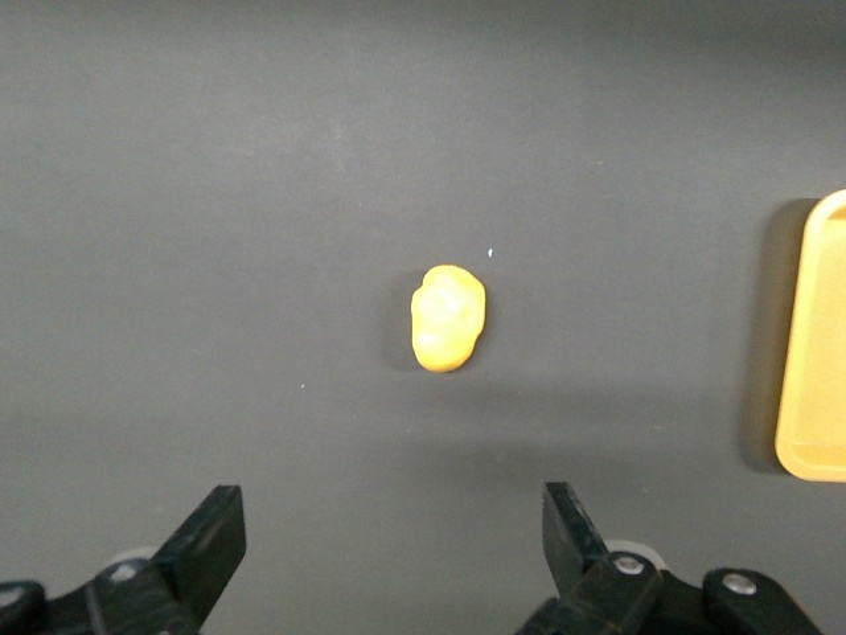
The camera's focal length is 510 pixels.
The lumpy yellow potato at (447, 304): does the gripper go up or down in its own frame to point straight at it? up
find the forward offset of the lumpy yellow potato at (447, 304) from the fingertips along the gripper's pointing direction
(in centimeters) 27.0 centimeters
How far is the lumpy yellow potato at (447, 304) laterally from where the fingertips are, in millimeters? right by 27 millimeters
